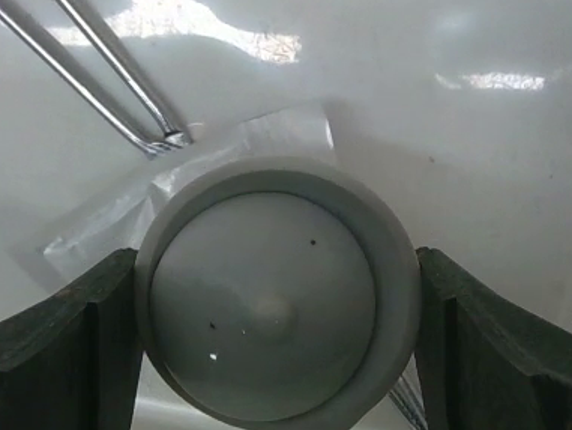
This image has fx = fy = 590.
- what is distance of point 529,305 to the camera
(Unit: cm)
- I'd say 18.3 cm.
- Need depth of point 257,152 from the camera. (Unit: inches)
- Estimated at 6.5 in.
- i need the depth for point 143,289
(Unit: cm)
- Estimated at 12.5 cm.
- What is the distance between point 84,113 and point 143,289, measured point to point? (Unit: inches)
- ~2.9 in
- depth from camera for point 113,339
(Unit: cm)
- Looks like 11.4 cm.
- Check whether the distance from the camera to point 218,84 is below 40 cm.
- Yes
